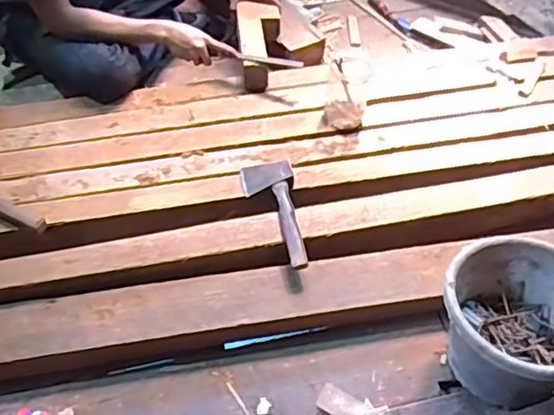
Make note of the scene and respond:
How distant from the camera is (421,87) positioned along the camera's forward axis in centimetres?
150.8

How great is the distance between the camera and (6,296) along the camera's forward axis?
1.113 m

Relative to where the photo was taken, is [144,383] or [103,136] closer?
[144,383]

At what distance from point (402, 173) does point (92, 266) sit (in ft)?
2.238

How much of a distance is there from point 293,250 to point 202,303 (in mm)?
197

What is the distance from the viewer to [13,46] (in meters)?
1.569

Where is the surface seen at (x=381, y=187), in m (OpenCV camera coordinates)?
(0.226, -0.044, 1.341)

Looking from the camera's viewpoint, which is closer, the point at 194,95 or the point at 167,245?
the point at 167,245

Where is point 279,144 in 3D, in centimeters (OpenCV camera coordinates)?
(0.6, -13.9, 136.6)

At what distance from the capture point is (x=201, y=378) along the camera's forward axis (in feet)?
3.728

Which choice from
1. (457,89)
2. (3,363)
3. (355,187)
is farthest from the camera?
(457,89)

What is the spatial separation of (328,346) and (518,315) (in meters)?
0.366

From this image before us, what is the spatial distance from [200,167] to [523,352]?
726 mm

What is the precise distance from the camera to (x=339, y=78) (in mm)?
1361

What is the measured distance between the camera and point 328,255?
1.289 m

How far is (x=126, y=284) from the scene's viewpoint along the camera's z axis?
3.786 ft

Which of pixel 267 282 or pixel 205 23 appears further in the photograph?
pixel 205 23

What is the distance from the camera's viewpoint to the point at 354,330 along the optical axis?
3.952ft

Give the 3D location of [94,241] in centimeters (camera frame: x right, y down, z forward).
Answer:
(-35.6, 6.7, 121.8)

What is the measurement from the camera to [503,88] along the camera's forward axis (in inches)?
61.07

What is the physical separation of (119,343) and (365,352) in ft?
1.507

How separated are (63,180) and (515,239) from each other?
2.894 ft

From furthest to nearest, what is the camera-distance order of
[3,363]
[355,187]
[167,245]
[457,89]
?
[457,89] > [355,187] > [167,245] > [3,363]
